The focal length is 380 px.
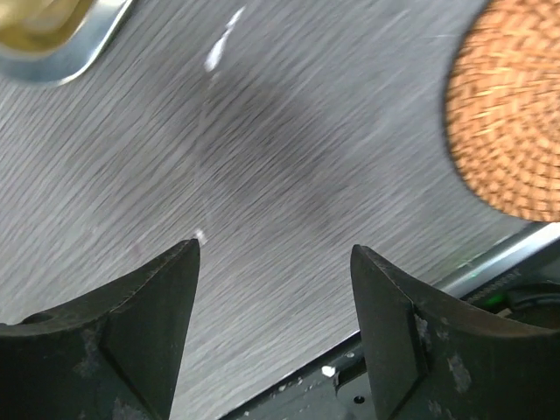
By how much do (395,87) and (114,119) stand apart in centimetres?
12.2

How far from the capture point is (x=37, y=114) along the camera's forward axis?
0.551 ft

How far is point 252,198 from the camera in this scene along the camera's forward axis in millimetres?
178

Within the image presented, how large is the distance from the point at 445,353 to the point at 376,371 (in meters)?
0.052

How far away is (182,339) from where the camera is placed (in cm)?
13.1

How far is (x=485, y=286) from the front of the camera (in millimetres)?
187

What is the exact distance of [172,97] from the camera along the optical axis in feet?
0.531

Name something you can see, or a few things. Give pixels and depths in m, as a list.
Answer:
- woven wicker coaster [549, 108]: 0.151 m

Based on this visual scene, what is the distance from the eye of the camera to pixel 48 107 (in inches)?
6.54

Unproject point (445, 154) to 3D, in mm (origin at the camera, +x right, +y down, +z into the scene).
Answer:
(72, -24, 165)

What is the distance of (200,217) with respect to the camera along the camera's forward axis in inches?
7.22

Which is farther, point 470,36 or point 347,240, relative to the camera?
point 347,240

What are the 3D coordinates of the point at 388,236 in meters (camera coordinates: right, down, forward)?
(0.052, 0.013, 0.182)

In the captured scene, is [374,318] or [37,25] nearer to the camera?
[374,318]

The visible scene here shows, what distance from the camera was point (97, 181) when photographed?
7.04 inches

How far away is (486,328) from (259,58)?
0.128m

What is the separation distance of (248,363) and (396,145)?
146 millimetres
